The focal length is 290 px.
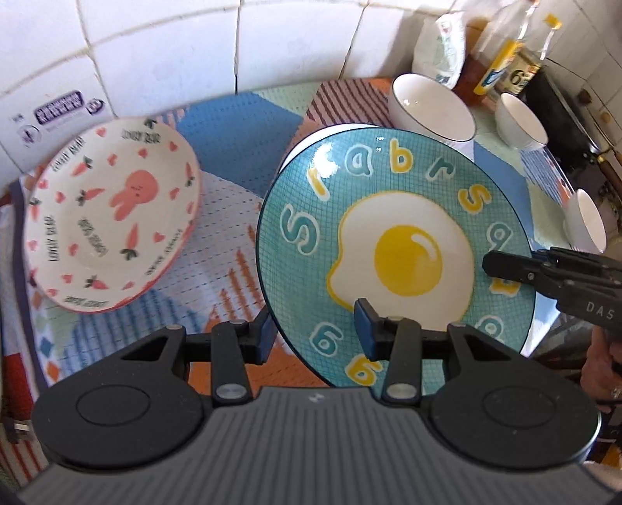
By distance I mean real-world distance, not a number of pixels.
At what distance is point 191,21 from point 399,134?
22.5 cm

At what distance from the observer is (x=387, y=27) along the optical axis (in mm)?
309

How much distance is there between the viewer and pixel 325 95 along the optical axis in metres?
0.356

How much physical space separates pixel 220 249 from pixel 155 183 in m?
0.090

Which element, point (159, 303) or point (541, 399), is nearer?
point (541, 399)

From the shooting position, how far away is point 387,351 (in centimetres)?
10.2

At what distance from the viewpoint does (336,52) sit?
340mm

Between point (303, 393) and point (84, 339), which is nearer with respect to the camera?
point (303, 393)

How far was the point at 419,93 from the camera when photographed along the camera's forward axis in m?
0.348

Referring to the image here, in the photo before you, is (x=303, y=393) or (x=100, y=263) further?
(x=100, y=263)

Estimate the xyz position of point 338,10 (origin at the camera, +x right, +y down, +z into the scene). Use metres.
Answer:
(0.031, -0.302, 0.270)

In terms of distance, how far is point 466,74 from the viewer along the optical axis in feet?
1.205

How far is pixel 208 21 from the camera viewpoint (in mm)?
204

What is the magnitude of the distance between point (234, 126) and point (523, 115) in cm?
48.6

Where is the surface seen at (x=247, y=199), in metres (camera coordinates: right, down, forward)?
(-0.063, -0.048, 0.266)

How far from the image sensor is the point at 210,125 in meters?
0.294

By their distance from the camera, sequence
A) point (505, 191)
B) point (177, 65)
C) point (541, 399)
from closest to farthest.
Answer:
point (541, 399)
point (177, 65)
point (505, 191)

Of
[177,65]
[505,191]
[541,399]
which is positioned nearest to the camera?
[541,399]

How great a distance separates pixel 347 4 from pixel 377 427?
407mm

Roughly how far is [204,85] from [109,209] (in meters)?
0.170

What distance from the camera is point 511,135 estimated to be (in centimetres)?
37.8

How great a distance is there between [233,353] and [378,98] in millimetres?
403

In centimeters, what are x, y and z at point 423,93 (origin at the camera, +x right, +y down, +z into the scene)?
(15.5, -22.5, 34.9)
